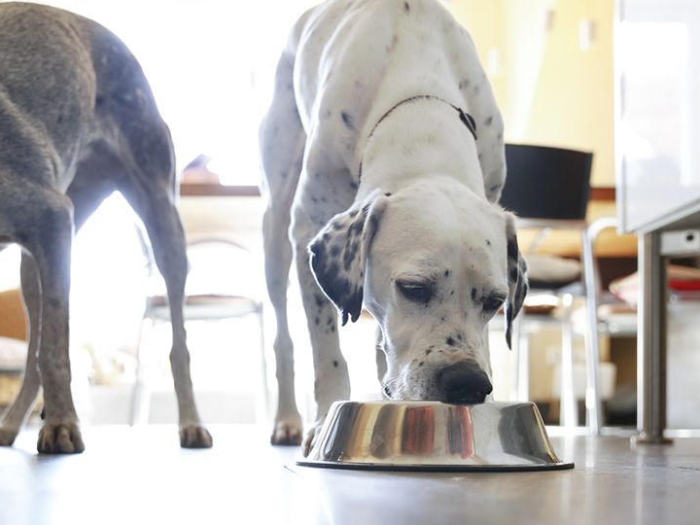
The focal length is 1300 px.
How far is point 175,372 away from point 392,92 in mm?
1091

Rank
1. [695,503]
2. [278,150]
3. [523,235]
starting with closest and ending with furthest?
[695,503] < [278,150] < [523,235]

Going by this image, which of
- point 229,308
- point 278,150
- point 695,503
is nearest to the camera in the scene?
point 695,503

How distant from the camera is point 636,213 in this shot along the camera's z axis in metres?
3.43

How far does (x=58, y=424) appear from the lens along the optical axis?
8.77 feet

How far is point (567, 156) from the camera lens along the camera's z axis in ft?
17.5

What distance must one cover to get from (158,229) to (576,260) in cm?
510

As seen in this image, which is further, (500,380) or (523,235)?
(500,380)

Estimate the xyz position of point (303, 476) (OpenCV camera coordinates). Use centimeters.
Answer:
(-6, 29, 178)

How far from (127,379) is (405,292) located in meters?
7.69

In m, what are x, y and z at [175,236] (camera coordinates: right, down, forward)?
(-0.47, -0.07, 3.52)

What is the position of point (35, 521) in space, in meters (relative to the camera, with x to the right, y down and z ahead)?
(-0.27, 0.22, 1.10)

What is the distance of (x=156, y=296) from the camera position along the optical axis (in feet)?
19.7

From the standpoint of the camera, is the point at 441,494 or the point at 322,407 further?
the point at 322,407

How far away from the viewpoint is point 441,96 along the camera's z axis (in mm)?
2699

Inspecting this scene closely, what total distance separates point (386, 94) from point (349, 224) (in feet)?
1.50

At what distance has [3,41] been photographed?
3018 mm

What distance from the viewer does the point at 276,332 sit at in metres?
3.32

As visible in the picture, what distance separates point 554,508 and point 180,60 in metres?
10.9

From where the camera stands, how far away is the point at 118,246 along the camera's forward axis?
1073 cm

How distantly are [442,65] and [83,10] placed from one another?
9.17 m

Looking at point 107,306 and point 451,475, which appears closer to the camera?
point 451,475

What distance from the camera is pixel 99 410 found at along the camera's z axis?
916 cm
